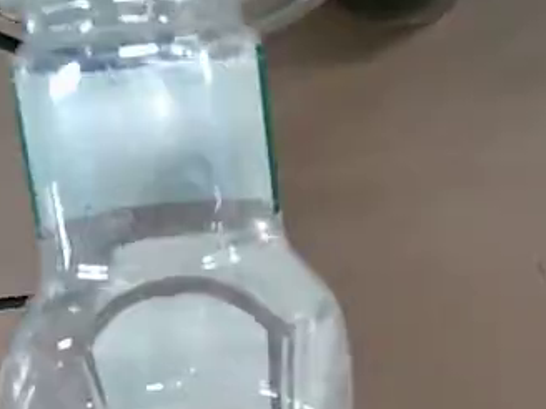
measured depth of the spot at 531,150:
49.4cm
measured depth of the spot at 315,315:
10.1cm
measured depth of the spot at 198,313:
9.2cm
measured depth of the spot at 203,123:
9.6cm
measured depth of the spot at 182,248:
9.5cm
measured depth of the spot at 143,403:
8.7cm
